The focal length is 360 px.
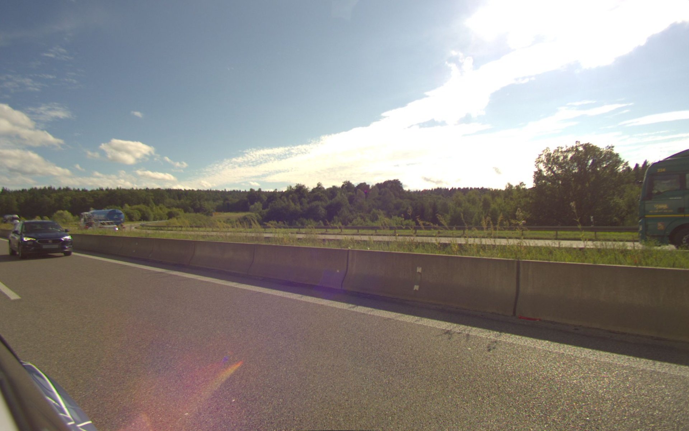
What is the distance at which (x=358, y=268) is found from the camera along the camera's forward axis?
24.9ft

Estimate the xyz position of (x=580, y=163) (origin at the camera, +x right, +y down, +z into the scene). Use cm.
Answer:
(3679, -744, 5452)

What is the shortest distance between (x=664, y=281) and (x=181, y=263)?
41.5ft

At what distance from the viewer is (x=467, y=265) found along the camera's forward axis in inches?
242

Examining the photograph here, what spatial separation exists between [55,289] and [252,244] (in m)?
5.27

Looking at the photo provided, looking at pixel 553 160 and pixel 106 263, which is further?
pixel 553 160

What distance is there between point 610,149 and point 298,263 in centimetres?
6331

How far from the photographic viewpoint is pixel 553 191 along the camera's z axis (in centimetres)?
5998

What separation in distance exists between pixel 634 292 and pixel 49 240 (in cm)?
2070

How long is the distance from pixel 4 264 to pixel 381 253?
15.6 meters

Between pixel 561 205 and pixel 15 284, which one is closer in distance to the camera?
pixel 15 284

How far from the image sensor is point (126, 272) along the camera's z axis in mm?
11204

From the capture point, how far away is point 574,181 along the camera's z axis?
5236 centimetres

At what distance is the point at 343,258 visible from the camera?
791 cm

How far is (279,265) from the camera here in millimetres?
9321

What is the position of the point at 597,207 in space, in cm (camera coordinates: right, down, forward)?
(3984, -104, 5515)

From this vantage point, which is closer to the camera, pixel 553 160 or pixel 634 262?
pixel 634 262

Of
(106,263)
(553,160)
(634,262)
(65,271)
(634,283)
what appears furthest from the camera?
(553,160)

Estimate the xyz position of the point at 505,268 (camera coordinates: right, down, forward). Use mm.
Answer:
(2651, 847, 5708)

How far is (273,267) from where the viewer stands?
30.9ft

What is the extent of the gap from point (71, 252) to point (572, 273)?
23.4 metres

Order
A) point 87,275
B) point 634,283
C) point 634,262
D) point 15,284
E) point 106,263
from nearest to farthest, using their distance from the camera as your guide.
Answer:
point 634,283, point 634,262, point 15,284, point 87,275, point 106,263

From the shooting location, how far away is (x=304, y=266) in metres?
8.68
